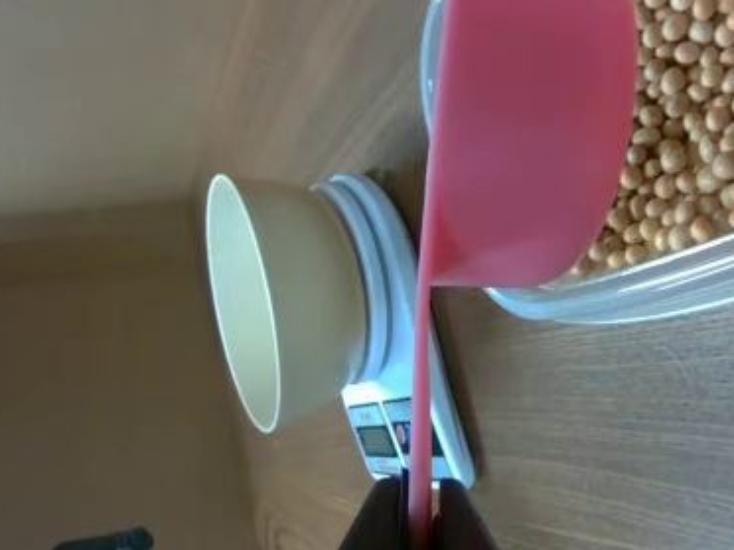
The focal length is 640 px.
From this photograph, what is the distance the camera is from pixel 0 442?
1.079m

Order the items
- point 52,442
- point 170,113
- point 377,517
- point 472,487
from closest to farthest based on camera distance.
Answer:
1. point 377,517
2. point 472,487
3. point 170,113
4. point 52,442

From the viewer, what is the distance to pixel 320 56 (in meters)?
0.504

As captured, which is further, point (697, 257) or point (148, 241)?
point (148, 241)

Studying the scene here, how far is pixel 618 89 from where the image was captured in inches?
3.95

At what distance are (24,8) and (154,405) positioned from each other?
724mm

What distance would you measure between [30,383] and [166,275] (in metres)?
0.281

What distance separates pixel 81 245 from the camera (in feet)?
3.816

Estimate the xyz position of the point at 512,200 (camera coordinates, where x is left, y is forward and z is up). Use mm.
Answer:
(-24, 103, 12)

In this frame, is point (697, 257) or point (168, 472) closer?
point (697, 257)

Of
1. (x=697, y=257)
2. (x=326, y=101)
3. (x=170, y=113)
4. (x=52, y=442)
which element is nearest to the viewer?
(x=697, y=257)

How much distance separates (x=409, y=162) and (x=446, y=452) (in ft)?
0.579

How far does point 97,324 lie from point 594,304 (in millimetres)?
1125

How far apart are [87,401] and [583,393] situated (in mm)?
1036

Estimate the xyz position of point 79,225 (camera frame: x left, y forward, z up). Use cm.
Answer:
(49.9, 116.5, 8.7)

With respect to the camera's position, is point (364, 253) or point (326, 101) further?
point (326, 101)

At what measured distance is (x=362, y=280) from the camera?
0.384m

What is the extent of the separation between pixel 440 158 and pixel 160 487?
3.829 feet

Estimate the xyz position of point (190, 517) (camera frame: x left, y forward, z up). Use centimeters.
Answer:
(30.5, 114.6, -42.5)

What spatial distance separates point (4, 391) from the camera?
109.5 cm

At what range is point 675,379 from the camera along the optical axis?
228mm

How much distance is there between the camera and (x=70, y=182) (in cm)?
103.4

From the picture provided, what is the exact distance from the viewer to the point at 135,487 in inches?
44.36
